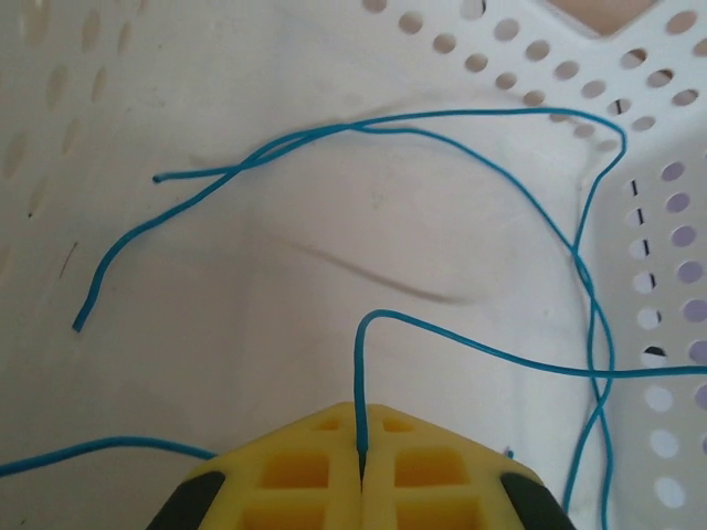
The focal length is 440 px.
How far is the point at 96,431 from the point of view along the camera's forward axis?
0.093 metres

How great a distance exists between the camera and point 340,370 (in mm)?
123

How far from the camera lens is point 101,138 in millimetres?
111

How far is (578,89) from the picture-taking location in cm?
17.3

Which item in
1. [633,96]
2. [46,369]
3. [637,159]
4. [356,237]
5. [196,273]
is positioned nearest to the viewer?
[46,369]

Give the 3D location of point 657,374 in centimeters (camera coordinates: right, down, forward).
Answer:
(11.1, 3.9, 15.7)

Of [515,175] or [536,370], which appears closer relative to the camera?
[536,370]

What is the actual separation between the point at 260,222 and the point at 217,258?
1.7 centimetres

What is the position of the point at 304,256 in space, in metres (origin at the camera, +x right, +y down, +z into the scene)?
(-0.014, -0.003, 0.128)

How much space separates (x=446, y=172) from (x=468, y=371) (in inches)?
2.88

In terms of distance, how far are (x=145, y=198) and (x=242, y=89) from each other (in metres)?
0.048

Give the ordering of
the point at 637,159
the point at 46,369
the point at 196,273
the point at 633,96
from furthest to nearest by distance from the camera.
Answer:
1. the point at 637,159
2. the point at 633,96
3. the point at 196,273
4. the point at 46,369

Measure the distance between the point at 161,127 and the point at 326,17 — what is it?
7.8cm

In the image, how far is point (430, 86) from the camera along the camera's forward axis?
17.4cm

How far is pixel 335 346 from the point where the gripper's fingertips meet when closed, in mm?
34

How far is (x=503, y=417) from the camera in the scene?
0.144 m

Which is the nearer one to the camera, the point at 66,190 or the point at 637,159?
the point at 66,190

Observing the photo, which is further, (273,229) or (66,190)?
(273,229)

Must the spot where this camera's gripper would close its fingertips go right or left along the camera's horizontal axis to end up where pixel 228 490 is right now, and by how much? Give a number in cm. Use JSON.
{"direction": "left", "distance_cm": 1.9}

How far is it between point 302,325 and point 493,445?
0.244ft

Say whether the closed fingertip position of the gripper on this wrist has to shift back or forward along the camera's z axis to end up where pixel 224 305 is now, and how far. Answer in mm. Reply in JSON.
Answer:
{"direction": "forward", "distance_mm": 20}

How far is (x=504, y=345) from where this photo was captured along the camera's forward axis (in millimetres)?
154

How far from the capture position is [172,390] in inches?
4.03

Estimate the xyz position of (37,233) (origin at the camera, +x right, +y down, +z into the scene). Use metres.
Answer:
(-0.071, -0.008, 0.097)

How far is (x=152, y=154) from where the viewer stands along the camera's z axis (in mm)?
117

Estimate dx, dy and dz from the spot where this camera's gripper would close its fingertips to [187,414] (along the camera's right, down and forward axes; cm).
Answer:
(-4.0, 0.0, 0.9)

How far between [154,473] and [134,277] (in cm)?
4.5
